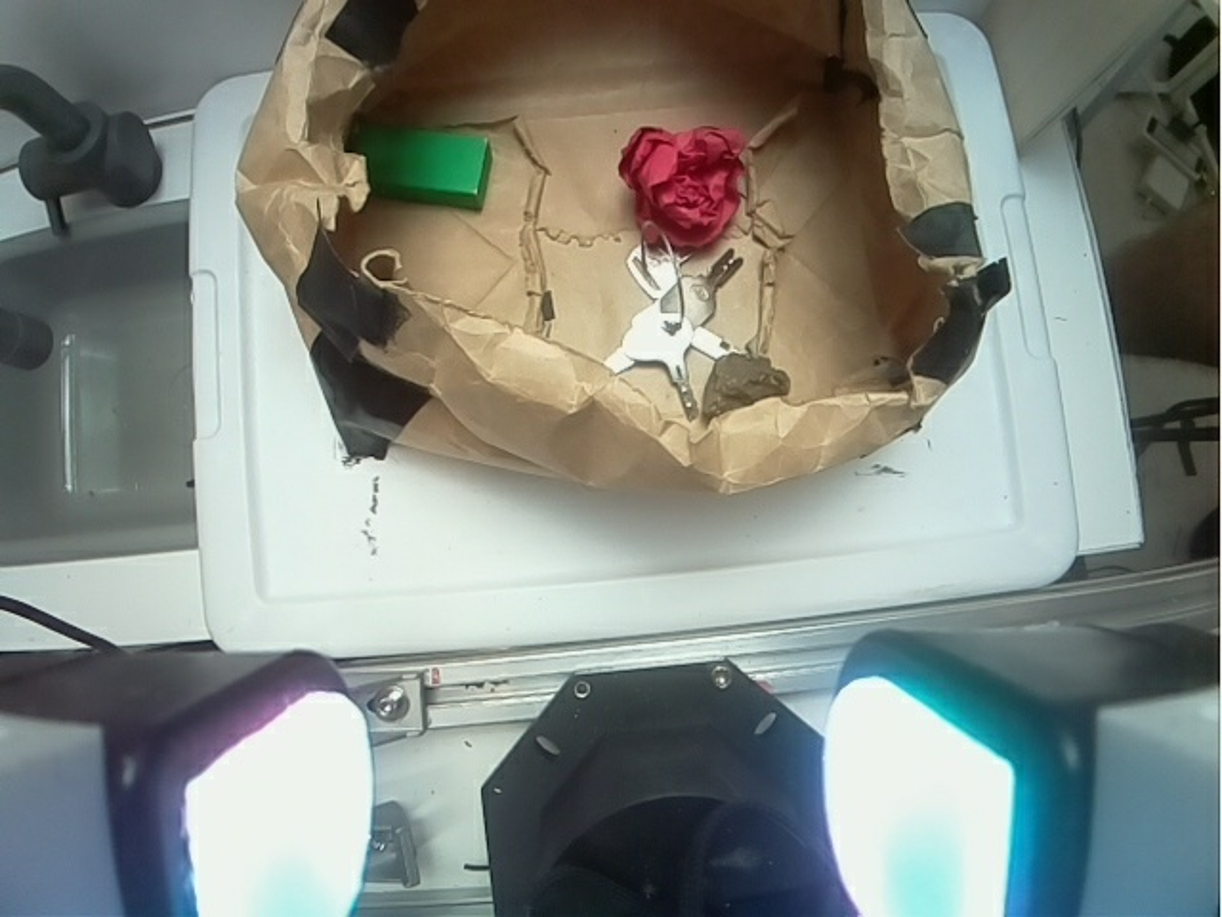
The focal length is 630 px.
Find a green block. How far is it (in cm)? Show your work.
Location: (422, 167)
Endpoints: (413, 201), (422, 131)
Size in pixels = sqrt((422 - 413)^2 + (201 - 131)^2) = 71 px
Real size ≈ 3.4 cm
Depth = focal length * real size / size in pixels = 630 * 3.4 / 71 = 30.2 cm
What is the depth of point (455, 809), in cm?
28.5
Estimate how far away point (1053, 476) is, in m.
0.30
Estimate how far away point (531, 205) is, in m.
0.30
